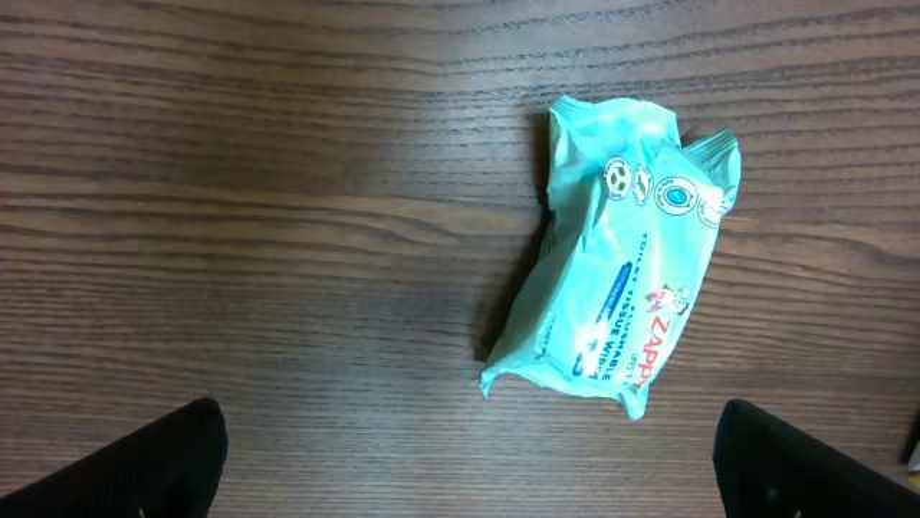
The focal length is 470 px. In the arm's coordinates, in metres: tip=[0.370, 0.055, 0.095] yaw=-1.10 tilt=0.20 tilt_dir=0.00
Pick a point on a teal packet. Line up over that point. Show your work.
Teal packet: at (643, 193)
Going straight down, the gripper lands at: (436, 272)
Offset right in the picture ≈ 0.069 m
Offset up in the picture ≈ 0.038 m
Picture right, in the arm's axes = (cos(yaw), sin(yaw)) = (cos(-1.10), sin(-1.10)) = (0.454, -0.891)
Picture up, in the arm's axes = (-sin(yaw), cos(yaw)) = (0.891, 0.454)
Move = offset right × picture right + offset up × picture up = 0.069 × (0.454, -0.891) + 0.038 × (0.891, 0.454) = (0.065, -0.044) m
Goal = tip + move = (0.370, 0.055) + (0.065, -0.044) = (0.435, 0.011) m
Distance to move = √(0.065² + (-0.044)²) = 0.078 m
Already lined up (within 0.02 m)? 0.078 ≥ 0.02, so no
